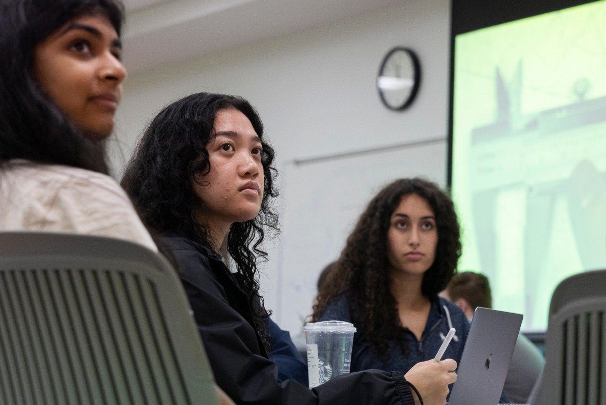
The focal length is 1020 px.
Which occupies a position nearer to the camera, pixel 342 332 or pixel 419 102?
pixel 342 332

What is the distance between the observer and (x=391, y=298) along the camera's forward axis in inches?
125

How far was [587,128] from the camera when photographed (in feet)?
18.6

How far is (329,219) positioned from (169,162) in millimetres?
5098

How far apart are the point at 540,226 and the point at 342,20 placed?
2228 mm

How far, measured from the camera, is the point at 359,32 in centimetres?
703

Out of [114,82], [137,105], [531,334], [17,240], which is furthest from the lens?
[137,105]

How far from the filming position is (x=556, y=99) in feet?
19.1

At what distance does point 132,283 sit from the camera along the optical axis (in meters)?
1.11

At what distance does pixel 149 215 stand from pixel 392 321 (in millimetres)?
1251

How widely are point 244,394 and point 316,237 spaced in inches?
221

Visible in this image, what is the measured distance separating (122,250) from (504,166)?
204 inches

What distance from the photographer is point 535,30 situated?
5.93 meters

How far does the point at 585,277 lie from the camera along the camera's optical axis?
3.72ft

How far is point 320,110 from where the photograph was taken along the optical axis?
7.30 metres

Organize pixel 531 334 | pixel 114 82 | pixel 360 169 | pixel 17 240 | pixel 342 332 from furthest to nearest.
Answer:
1. pixel 360 169
2. pixel 531 334
3. pixel 342 332
4. pixel 114 82
5. pixel 17 240

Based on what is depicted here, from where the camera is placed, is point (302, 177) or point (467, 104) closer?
point (467, 104)

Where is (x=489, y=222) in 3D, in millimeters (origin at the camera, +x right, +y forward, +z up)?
(1128, 6142, -121)

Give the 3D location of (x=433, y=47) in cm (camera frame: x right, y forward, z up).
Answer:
(84, 652, 99)

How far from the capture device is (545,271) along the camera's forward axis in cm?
576

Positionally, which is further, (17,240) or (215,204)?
(215,204)

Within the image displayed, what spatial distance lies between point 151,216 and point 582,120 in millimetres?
4128

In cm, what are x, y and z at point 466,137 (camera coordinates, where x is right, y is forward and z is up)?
(101, 629, 40)
